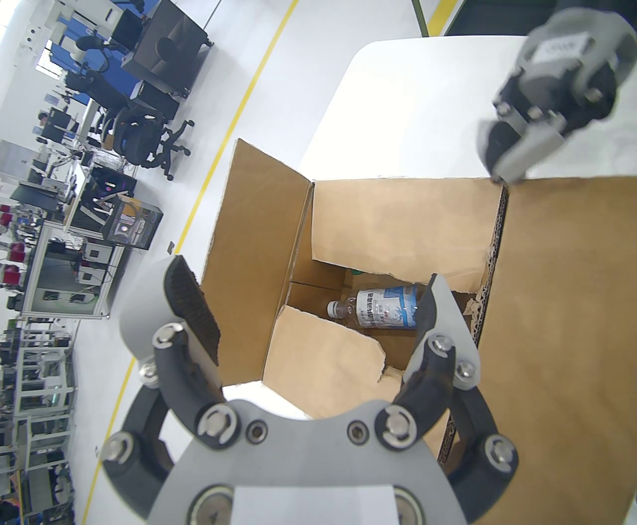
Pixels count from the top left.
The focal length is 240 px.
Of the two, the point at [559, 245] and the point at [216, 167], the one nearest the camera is the point at [559, 245].
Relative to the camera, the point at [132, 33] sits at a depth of 2.26 m.
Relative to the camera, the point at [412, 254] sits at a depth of 0.26 m.
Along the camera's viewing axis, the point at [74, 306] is 2.79 m out.
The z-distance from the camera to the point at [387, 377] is 0.25 m.
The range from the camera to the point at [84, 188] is 2.23 m.
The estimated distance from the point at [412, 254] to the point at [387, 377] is 0.13 m.
